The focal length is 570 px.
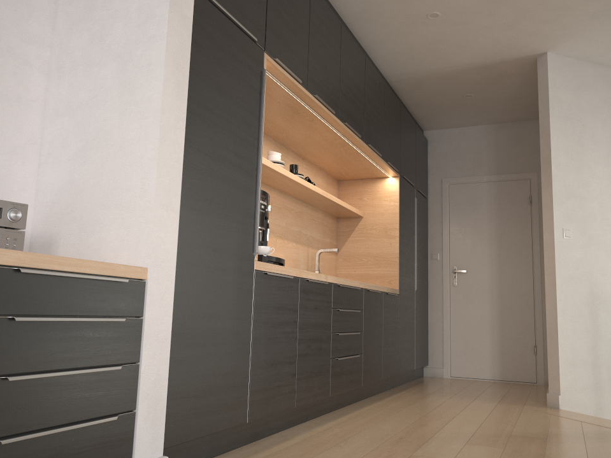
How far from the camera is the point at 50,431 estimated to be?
61.3 inches

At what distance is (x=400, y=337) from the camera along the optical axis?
4997mm

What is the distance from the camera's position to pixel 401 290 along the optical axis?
507 cm

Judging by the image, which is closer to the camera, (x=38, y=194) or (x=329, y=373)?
(x=38, y=194)

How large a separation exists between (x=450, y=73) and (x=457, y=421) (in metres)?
2.91

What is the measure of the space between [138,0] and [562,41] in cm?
336

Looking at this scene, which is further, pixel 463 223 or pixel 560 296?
pixel 463 223

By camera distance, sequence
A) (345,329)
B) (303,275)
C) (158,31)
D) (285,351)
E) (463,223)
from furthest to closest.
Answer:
(463,223) > (345,329) > (303,275) > (285,351) > (158,31)

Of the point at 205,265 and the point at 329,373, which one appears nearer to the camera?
the point at 205,265

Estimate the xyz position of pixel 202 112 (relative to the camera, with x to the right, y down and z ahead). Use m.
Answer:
(-0.42, -0.48, 2.30)

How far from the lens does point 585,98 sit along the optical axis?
451 centimetres

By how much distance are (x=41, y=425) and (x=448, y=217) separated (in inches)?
204

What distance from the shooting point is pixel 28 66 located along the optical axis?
2.25 meters

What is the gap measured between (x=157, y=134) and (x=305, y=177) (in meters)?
2.70

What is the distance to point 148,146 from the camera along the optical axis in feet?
6.72

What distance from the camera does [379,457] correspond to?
2.48 metres

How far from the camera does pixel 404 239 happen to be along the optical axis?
5.24 metres

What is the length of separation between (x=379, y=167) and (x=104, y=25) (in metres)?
3.01

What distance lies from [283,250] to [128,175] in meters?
2.29

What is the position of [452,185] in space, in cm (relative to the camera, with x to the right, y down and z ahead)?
(160, -47, 618)

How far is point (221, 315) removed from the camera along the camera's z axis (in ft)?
7.82

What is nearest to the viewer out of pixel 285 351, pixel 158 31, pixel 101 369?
pixel 101 369

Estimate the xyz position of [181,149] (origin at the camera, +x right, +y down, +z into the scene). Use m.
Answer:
(-0.47, -0.31, 2.16)
